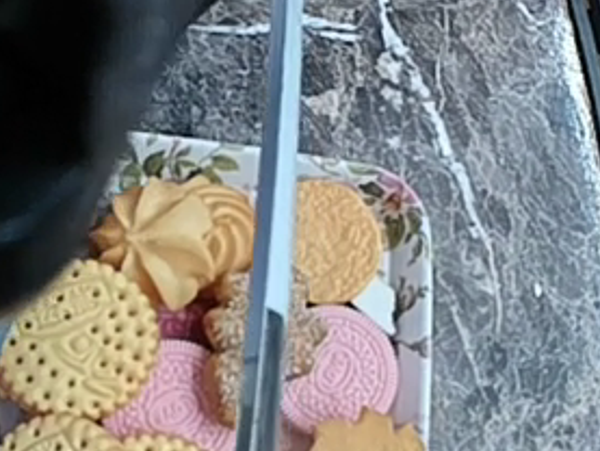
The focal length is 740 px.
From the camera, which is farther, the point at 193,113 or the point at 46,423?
the point at 193,113

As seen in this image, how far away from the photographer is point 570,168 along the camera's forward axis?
30.1 cm

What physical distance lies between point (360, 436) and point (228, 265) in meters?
0.067

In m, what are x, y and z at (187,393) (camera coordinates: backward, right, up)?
(-0.216, -0.033, -0.050)

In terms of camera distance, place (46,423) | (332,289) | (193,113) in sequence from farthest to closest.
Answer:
(193,113) > (332,289) > (46,423)

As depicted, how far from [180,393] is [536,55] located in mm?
215

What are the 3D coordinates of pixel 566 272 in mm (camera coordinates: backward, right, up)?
(-283, 106, -16)

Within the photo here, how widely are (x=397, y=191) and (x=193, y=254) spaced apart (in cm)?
7.9

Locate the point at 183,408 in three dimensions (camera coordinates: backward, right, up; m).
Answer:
(-0.214, -0.034, -0.054)

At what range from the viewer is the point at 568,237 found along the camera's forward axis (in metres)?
0.289

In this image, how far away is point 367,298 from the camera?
250 millimetres

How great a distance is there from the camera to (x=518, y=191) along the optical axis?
0.951 feet

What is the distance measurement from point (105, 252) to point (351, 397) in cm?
9.0

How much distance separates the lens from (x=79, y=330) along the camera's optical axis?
0.203 m

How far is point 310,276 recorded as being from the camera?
9.63 inches

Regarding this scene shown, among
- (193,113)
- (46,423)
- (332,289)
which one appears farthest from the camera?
(193,113)

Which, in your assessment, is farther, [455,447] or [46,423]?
[455,447]

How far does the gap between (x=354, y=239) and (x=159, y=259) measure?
0.224 ft

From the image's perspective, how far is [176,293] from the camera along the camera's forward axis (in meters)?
0.222

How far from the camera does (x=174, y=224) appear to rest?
0.222 meters

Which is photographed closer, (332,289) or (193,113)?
(332,289)

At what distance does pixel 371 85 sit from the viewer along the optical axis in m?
0.291

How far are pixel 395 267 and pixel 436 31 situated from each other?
11.2 cm
